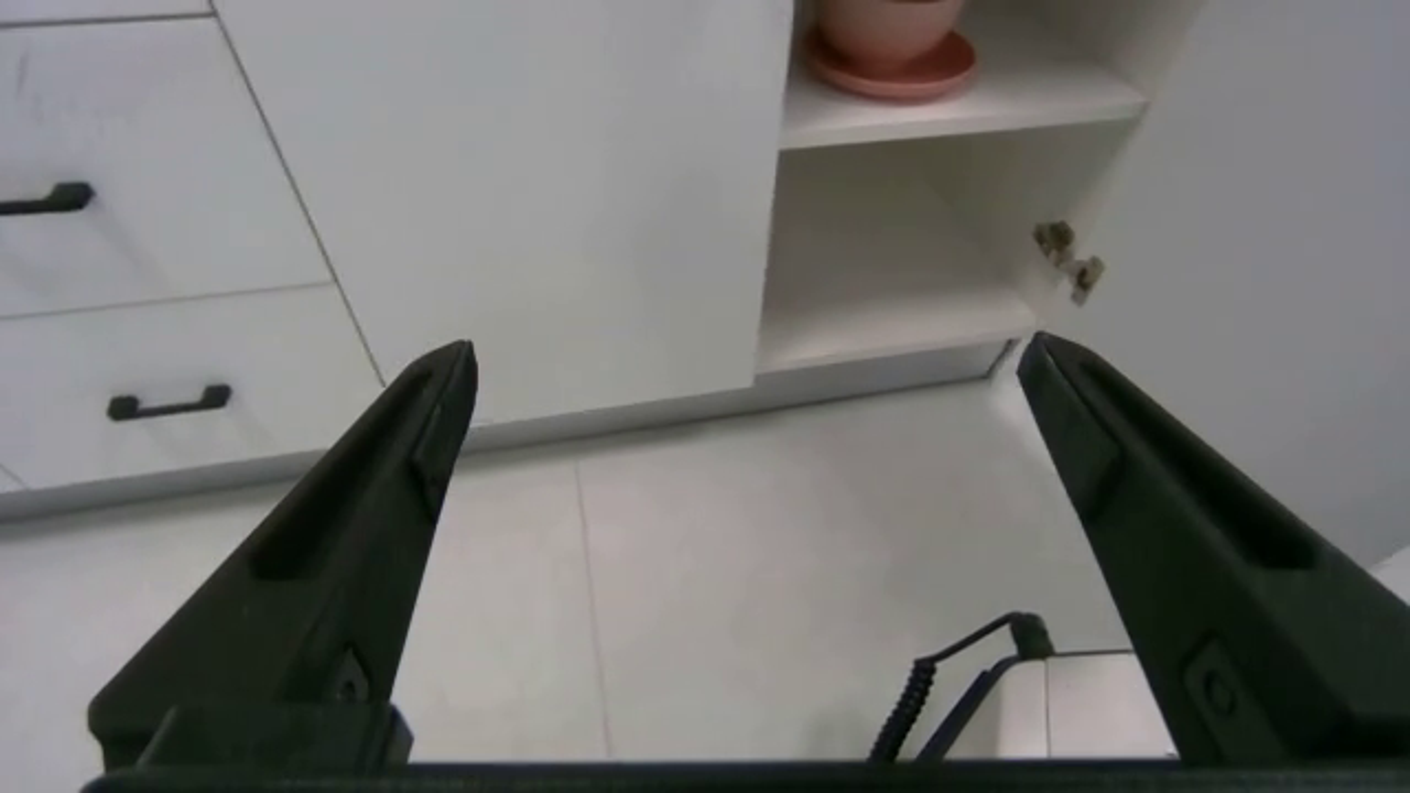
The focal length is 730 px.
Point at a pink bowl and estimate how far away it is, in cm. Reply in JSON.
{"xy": [884, 31], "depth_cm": 66.2}
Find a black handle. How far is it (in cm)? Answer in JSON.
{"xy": [124, 406], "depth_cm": 67.6}
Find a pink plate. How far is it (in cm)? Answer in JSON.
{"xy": [937, 73], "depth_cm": 68.2}
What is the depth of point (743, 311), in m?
0.76
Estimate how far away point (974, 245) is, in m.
0.98
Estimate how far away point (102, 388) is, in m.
0.67
